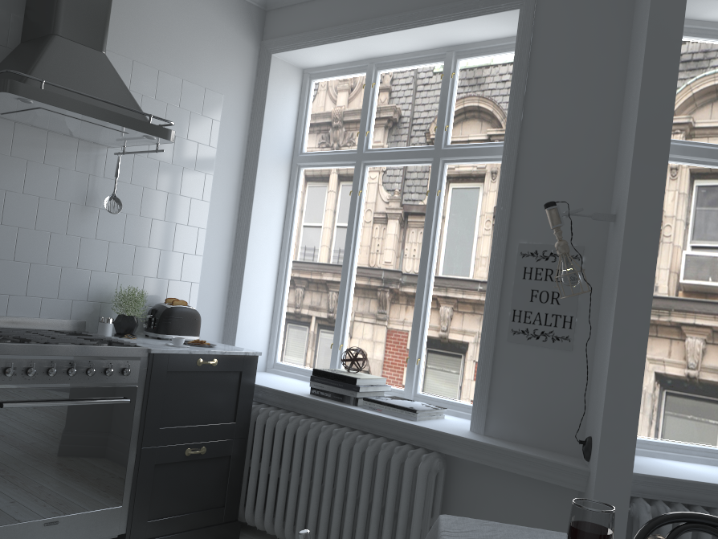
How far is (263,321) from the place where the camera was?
4653mm

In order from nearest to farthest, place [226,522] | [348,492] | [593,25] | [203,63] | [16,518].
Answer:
[16,518], [593,25], [348,492], [226,522], [203,63]

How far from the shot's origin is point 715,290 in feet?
11.0

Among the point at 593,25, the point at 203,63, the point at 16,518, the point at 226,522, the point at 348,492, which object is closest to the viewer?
the point at 16,518

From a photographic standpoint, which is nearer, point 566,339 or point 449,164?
point 566,339

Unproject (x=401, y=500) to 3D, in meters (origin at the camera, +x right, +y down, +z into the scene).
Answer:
(0.20, 1.06, 3.26)

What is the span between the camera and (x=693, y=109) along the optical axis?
11.1ft

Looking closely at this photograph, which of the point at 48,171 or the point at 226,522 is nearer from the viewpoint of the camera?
the point at 48,171

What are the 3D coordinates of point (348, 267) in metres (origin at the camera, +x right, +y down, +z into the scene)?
(-0.06, -0.01, 4.35)

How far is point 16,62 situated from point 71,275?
1085mm

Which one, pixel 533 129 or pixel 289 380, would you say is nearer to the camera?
pixel 533 129

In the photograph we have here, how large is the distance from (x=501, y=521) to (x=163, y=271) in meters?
2.29

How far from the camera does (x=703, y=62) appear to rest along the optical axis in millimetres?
3400

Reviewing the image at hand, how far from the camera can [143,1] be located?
12.8ft

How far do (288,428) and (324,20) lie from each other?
2.39 meters

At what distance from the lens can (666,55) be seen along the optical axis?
276cm

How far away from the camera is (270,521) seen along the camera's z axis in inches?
149

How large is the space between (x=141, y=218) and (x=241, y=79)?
3.75 ft

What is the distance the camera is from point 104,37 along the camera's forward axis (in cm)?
340

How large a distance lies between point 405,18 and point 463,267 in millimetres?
1383

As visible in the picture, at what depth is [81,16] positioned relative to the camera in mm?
3304

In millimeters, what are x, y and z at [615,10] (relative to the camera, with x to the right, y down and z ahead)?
(1118, -1131, 3152)

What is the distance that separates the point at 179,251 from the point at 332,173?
109 centimetres
